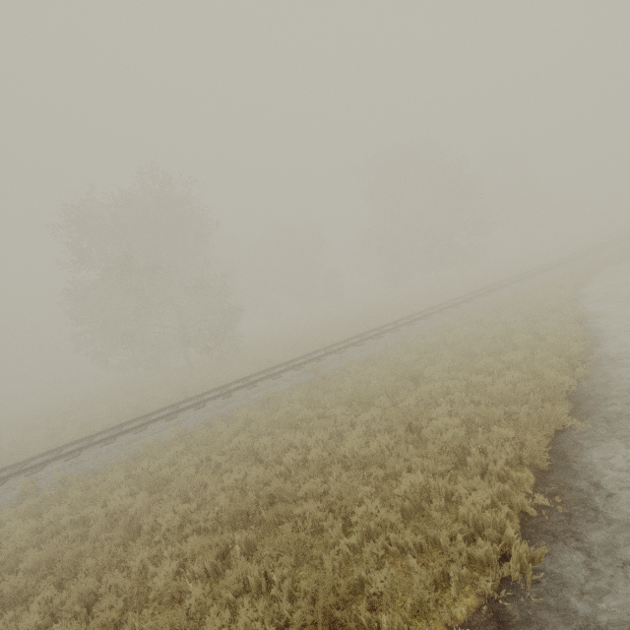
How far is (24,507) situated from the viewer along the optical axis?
9.51m

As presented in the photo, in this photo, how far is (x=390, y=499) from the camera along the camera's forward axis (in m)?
5.66

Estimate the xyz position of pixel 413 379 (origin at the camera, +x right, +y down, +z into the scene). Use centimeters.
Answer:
(367, 239, 1168)

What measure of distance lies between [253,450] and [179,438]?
4.08m

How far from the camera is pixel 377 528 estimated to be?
5.22 meters

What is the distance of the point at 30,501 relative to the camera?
9.66 m

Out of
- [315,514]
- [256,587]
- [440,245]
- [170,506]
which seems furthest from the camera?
[440,245]

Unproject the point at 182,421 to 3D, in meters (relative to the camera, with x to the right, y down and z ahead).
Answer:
(-5.55, 4.47, 13.20)

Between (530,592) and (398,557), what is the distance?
1.70m

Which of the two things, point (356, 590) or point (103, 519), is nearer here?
point (356, 590)

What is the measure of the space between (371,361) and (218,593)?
1036 cm

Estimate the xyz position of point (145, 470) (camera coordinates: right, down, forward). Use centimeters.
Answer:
(-538, 491, 998)

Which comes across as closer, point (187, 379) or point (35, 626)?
point (35, 626)

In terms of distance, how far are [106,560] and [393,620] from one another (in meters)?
6.01

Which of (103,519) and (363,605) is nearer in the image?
(363,605)

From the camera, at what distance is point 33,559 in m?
6.67

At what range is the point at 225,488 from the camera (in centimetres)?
775

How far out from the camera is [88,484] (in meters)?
10.5

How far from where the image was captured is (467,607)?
3.94 meters

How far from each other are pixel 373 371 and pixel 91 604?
33.2 feet

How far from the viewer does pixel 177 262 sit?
101 feet

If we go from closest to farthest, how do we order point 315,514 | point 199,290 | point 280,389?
point 315,514 < point 280,389 < point 199,290
